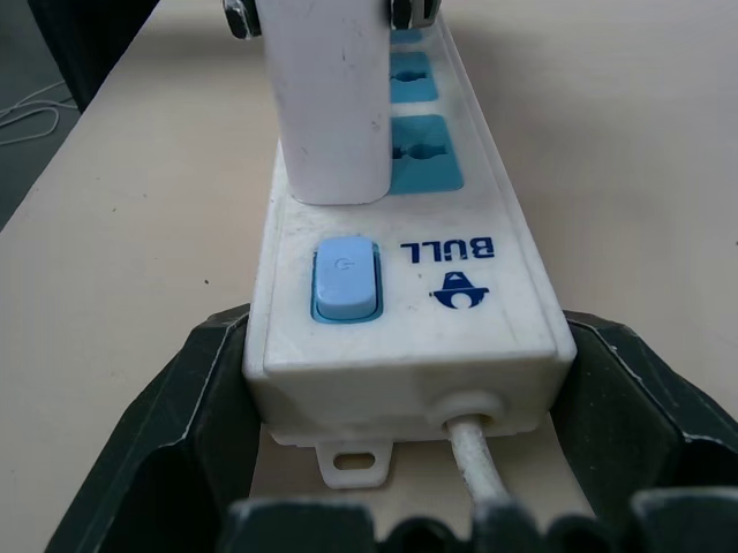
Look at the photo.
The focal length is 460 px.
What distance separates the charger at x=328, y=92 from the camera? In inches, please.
3.2
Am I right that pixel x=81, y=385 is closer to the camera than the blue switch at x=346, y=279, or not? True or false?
false
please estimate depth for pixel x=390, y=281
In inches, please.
3.4
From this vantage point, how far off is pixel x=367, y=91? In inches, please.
3.3
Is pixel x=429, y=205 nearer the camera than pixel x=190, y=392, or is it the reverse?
pixel x=190, y=392
